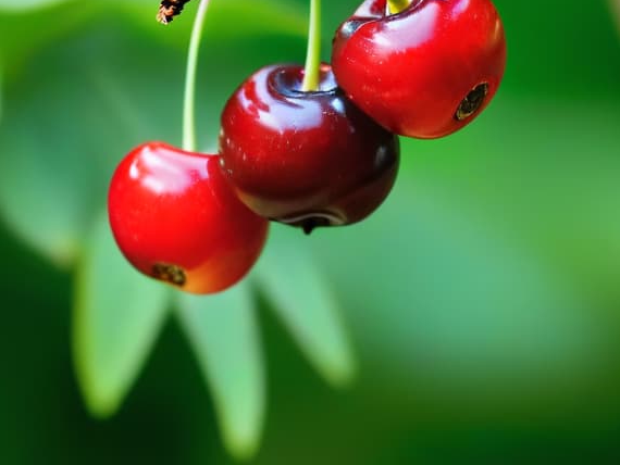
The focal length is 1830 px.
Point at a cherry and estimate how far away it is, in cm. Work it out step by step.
Position in the image: (304, 150)
Edges: (225, 105), (384, 197)
Size in the image = sqrt((384 - 225)**2 + (197 - 105)**2) = 184 px
Physical size ~ 2.3 cm
Depth = focal length * physical size / size in the image = 1830 * 2.3 / 184 = 22.9 cm
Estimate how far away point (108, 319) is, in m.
0.334
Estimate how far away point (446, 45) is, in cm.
22.0
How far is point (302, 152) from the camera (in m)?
0.226
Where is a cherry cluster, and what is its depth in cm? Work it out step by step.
Position in the image: (311, 135)
Edges: (127, 259), (495, 11)
Size in the image = sqrt((495 - 127)**2 + (259 - 11)**2) = 444 px
Physical size ~ 5.6 cm
Depth = focal length * physical size / size in the image = 1830 * 5.6 / 444 = 23.1 cm
